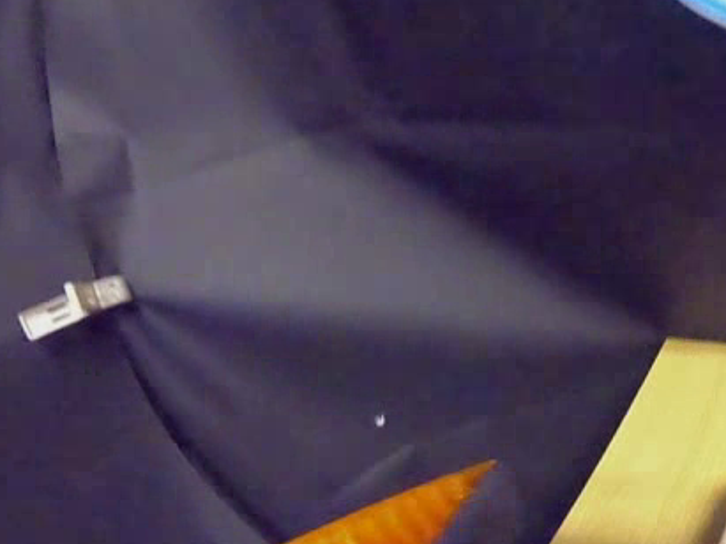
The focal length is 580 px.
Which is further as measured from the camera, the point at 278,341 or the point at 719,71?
the point at 278,341

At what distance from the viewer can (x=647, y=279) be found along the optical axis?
0.39 m

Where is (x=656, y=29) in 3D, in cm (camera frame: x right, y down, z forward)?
(14.5, -14.9, 24.5)

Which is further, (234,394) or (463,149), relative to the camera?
(234,394)

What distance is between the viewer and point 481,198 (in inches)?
16.18

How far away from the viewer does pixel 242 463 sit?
1.673ft

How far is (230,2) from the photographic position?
411 millimetres

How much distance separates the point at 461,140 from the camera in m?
0.38

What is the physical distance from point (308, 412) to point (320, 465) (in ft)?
0.21

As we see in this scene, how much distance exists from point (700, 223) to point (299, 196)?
0.31 meters

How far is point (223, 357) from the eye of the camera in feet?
1.60

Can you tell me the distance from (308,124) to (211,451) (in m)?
0.33

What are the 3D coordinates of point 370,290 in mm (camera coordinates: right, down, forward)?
(6, 17, 472)

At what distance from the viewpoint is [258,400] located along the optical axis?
50.2cm

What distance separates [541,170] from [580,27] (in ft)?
0.39

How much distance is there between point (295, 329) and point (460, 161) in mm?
211

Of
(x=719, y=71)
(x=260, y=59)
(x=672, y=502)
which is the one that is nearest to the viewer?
(x=719, y=71)

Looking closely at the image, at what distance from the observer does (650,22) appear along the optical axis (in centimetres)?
24.4

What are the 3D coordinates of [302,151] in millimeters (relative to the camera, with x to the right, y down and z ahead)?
(-52, -103, 443)

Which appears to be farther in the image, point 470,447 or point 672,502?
point 470,447

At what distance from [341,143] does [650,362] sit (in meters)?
0.35

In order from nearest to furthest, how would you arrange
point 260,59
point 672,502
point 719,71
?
1. point 719,71
2. point 672,502
3. point 260,59

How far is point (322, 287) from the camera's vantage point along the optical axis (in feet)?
1.55
